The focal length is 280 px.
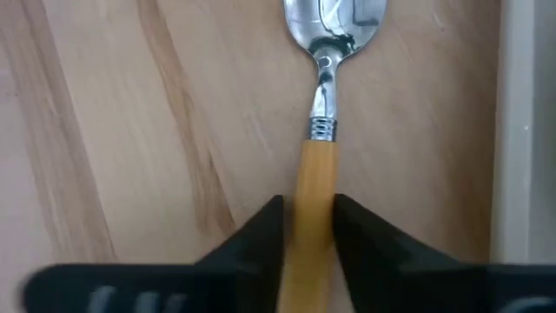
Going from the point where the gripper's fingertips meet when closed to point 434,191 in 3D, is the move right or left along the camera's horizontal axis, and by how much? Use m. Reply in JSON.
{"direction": "right", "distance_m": 0.049}

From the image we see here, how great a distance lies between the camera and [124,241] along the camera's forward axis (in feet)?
0.35

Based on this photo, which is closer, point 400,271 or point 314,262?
point 400,271

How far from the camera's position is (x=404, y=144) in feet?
0.35

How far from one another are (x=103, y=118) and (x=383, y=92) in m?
0.11

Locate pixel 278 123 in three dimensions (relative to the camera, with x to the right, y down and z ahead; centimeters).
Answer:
(0.0, -1.4, 11.0)

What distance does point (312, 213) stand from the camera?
0.10 m

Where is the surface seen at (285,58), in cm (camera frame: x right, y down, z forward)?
(0.3, -3.9, 11.2)

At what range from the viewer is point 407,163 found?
0.11 metres

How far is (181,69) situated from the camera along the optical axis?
0.375 feet

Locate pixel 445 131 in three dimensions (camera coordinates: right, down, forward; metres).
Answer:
(0.065, -0.010, 0.108)

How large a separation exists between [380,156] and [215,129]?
65 mm

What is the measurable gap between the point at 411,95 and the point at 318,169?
0.163 ft

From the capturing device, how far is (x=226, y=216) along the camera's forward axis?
106 mm

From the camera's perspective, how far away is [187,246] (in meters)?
0.11

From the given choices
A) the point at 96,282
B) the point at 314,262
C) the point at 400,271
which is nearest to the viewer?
the point at 96,282

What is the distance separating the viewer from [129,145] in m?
0.11

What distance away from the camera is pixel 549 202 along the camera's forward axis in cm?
10.2

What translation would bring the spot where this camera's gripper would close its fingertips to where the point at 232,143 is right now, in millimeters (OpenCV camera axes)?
(-28, -24, 1)

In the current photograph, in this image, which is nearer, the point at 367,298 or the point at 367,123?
the point at 367,298

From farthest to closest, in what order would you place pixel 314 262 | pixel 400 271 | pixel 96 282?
pixel 314 262 > pixel 400 271 > pixel 96 282

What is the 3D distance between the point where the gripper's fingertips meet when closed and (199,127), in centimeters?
5.2

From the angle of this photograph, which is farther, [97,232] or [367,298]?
[97,232]

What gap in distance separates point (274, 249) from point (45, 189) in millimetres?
97

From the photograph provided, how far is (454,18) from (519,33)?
23mm
